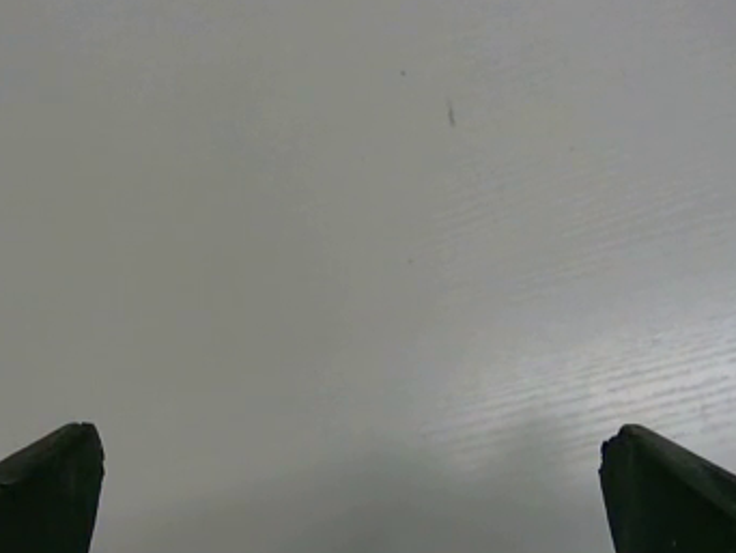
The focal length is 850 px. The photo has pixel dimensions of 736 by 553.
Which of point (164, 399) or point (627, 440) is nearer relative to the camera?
point (627, 440)

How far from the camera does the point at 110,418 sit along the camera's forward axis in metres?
0.402

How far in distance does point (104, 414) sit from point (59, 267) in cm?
7.8

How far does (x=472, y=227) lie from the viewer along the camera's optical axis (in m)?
0.388

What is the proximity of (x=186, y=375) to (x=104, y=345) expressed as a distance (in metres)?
0.046

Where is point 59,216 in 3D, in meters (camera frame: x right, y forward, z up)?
(-0.156, 0.429, 0.030)

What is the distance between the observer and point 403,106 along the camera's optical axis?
406 millimetres

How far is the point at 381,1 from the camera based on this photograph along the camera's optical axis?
419 mm

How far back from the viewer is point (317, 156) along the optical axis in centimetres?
40.9

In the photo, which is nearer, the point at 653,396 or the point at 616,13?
the point at 653,396

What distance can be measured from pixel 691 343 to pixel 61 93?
33.3cm

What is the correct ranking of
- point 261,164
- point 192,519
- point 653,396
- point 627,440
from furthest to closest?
1. point 261,164
2. point 192,519
3. point 653,396
4. point 627,440

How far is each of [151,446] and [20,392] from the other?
2.97 inches

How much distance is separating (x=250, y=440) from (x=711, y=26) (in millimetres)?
280

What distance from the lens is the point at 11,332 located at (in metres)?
0.421

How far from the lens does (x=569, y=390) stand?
36.5cm

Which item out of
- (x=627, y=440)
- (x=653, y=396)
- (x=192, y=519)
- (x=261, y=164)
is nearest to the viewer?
(x=627, y=440)

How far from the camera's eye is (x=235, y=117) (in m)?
0.421

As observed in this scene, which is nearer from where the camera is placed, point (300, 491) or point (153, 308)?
point (300, 491)

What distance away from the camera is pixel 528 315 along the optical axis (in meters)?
0.375

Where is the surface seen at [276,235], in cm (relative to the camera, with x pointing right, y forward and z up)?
(-4.3, 40.5, 1.9)

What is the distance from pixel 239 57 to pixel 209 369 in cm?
15.6

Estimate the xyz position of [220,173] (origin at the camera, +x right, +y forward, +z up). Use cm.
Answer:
(-7.2, 41.7, 5.0)
